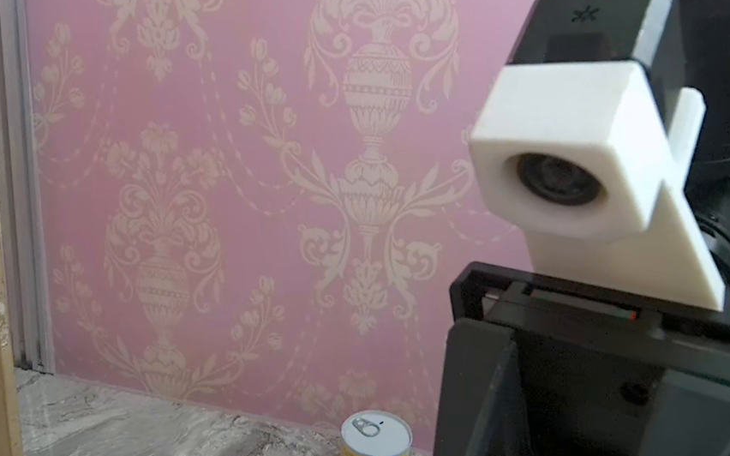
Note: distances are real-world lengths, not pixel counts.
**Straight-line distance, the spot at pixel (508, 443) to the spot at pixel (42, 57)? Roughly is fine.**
77 cm

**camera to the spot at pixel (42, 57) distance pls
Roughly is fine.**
73 cm

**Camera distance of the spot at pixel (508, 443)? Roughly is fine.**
17 cm

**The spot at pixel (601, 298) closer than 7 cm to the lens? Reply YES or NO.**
NO

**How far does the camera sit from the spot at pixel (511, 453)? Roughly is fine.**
17 cm

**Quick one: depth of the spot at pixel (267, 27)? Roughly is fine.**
67 cm

